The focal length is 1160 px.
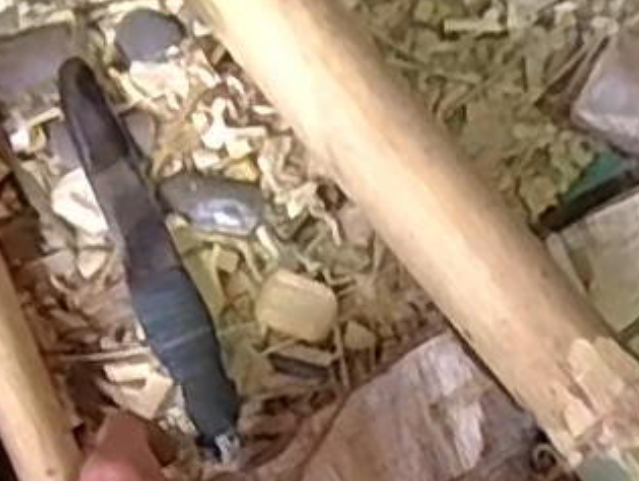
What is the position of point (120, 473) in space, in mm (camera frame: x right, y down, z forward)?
(-81, 95, 468)

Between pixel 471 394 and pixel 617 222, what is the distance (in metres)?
0.141

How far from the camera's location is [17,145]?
27.59 inches

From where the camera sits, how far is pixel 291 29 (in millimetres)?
630

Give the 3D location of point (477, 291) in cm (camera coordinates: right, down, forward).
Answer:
(8.0, 2.6, 58.7)

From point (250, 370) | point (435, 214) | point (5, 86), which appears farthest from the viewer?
point (5, 86)

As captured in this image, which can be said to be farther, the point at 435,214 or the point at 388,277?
the point at 388,277

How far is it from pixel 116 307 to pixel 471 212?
21.5 cm

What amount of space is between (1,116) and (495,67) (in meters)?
0.314

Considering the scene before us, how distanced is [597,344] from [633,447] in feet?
0.174

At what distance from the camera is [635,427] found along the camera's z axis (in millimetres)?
560

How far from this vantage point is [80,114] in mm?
703

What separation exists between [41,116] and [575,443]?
1.223 feet

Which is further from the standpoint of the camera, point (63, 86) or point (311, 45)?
point (63, 86)

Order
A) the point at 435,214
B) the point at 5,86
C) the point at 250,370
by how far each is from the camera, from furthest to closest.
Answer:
the point at 5,86 → the point at 250,370 → the point at 435,214

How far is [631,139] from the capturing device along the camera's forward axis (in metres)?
0.688

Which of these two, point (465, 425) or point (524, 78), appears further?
point (524, 78)

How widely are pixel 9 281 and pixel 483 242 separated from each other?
26.0 centimetres

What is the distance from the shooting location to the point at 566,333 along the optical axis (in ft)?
1.883

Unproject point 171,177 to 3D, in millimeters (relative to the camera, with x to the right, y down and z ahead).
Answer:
(-89, -38, 699)

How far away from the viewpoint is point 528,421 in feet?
1.974

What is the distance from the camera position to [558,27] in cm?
76.7

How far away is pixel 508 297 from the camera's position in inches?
22.91
